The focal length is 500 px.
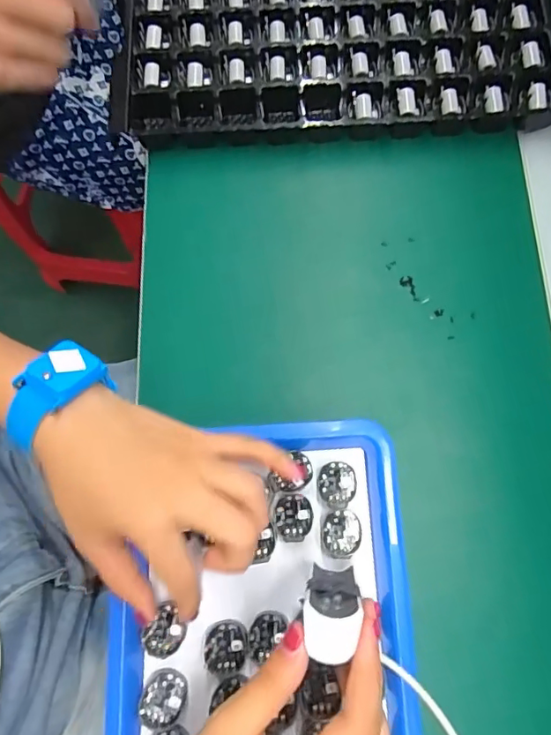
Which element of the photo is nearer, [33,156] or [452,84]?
[452,84]

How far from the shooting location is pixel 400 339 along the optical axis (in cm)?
35.8

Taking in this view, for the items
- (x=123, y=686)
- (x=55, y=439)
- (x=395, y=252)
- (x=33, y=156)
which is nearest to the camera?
(x=55, y=439)

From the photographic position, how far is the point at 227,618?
0.318 metres

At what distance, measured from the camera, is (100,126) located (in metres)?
0.616

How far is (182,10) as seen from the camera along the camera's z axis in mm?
405

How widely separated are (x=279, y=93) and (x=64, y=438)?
0.299m

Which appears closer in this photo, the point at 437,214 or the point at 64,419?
the point at 64,419

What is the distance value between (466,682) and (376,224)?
31.1cm

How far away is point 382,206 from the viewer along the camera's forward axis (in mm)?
380

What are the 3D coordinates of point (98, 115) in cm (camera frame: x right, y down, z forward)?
(-21.2, -30.5, 61.3)

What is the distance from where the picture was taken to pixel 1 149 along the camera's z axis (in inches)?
24.02

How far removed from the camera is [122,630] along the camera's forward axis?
1.057ft

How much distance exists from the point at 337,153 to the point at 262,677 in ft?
1.161

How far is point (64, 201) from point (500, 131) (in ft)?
3.058

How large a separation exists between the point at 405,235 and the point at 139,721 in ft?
1.180

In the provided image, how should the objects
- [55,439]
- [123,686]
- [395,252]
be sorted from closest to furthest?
[55,439]
[123,686]
[395,252]

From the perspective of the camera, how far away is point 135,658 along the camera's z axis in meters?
0.315

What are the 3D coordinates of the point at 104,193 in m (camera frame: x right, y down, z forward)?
(-0.226, -0.233, 0.679)

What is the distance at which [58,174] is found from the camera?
644 mm

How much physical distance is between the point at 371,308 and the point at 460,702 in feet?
0.839

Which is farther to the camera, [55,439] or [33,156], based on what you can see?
[33,156]

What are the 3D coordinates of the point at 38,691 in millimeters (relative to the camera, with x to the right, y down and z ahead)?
(-175, 240, 391)
